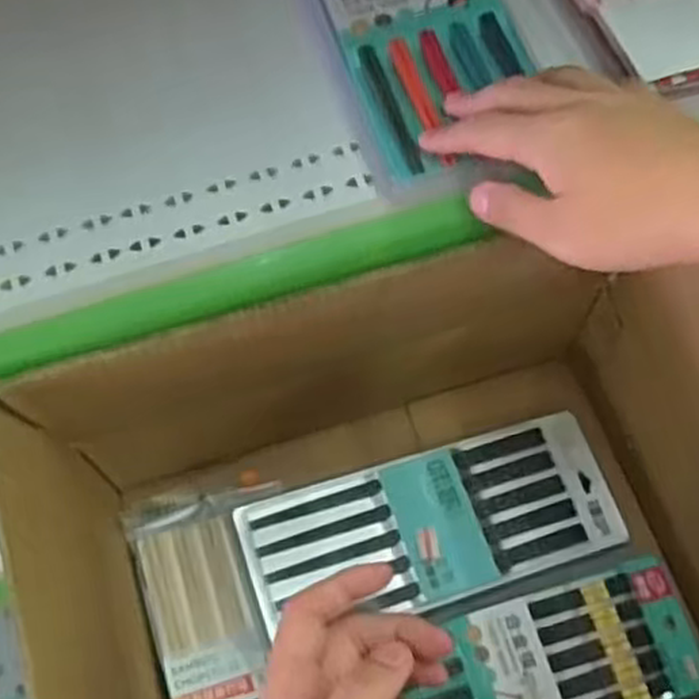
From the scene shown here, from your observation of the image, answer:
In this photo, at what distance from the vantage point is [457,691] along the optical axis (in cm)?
62.1

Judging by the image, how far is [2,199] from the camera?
53.3cm

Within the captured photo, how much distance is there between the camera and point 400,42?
21.61 inches

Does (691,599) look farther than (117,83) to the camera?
Yes

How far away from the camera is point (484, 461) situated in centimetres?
70.3

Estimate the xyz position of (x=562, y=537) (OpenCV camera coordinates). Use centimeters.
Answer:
(16.7, 14.7, 68.6)

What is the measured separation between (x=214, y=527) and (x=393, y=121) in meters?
0.347

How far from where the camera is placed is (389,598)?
64.5 centimetres

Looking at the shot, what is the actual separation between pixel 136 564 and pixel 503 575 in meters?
0.282

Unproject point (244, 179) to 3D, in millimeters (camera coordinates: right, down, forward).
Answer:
(-61, -97, 523)

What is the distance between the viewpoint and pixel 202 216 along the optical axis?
51.0 centimetres

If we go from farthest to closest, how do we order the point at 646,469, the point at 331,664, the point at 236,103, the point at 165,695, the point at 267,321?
the point at 646,469 > the point at 165,695 > the point at 236,103 > the point at 267,321 > the point at 331,664

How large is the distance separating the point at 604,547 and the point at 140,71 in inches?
19.04

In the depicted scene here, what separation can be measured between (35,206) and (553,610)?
17.83 inches

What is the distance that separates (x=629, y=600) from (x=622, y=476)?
0.124m

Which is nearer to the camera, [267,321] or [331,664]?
[331,664]

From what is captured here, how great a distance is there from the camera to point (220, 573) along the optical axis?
0.682 meters

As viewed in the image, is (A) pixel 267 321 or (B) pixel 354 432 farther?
(B) pixel 354 432

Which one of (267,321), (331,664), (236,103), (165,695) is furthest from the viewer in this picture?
(165,695)

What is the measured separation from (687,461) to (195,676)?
1.286 feet

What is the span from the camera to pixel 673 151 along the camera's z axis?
0.391 m

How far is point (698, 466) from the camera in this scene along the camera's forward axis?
624mm

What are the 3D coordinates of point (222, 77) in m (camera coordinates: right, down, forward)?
(-0.080, -0.170, 0.575)
